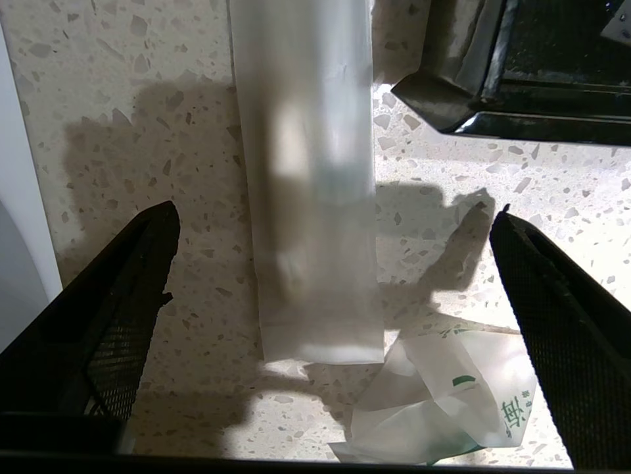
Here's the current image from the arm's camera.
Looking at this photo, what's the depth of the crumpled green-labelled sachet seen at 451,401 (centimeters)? The crumpled green-labelled sachet seen at 451,401 sits about 13.3cm away.
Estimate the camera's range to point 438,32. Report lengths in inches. It's 3.8in away.
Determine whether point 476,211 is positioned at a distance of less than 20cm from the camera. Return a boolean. true
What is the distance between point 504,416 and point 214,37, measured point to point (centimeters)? ~14.4cm
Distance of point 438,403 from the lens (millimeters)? It's roughly 135mm from the lens.
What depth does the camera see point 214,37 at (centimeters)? 11.0cm or so.
